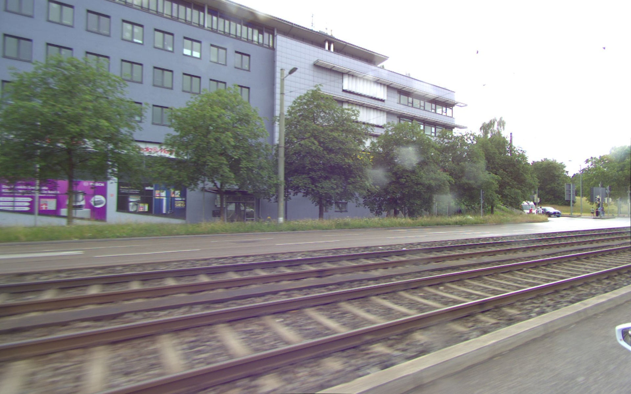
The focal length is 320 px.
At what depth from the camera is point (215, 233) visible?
18.0 m

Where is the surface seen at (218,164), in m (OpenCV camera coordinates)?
(-6.03, -2.04, 19.56)

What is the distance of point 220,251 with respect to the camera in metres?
9.82

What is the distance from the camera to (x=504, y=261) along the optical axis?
8.13 m

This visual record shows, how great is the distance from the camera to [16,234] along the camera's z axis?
14090 mm

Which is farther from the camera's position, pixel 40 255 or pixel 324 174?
pixel 324 174

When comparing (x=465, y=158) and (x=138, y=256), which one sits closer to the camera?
(x=138, y=256)

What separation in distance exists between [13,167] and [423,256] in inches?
779

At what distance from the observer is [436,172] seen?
29.8 meters

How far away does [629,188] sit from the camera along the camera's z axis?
7504 cm

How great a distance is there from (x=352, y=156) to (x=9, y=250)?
20.0 meters

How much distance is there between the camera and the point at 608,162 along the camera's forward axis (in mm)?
77970

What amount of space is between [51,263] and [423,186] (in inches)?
1039

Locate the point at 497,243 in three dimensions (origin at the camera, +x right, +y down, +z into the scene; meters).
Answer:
(7.50, 1.77, 13.51)

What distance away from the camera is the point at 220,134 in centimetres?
1888

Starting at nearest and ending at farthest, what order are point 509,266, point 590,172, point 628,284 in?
point 628,284 → point 509,266 → point 590,172

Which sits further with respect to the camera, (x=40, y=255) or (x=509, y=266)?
(x=40, y=255)

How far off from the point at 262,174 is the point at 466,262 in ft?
58.6

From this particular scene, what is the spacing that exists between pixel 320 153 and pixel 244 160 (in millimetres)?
6397

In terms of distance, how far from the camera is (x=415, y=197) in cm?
2919

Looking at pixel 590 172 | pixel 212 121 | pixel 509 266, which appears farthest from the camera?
pixel 590 172

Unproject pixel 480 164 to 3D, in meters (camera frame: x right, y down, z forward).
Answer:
(17.65, -3.61, 35.03)

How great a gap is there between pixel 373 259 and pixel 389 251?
1.37 m
